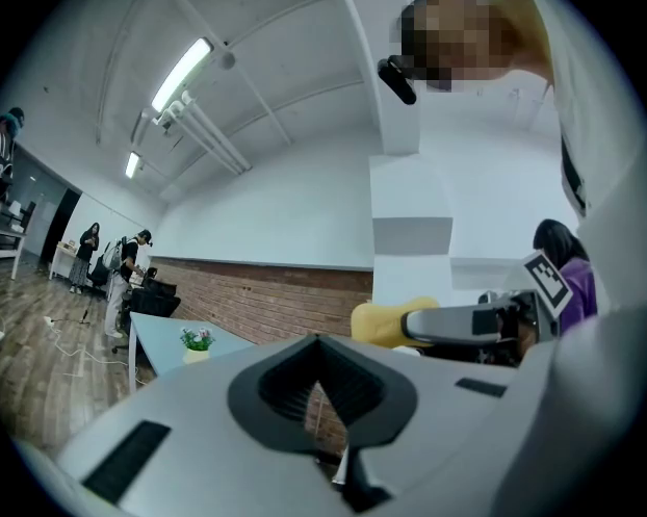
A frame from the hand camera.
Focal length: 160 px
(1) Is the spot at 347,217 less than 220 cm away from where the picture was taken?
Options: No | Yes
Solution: Yes
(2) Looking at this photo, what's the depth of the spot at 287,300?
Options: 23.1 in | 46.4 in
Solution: 46.4 in
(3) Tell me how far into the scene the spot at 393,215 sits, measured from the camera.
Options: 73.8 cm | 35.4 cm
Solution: 73.8 cm
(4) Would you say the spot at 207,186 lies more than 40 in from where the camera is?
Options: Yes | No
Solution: Yes
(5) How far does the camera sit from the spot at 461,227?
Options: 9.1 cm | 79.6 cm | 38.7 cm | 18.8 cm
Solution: 79.6 cm
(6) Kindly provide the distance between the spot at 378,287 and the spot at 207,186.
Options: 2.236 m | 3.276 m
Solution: 3.276 m
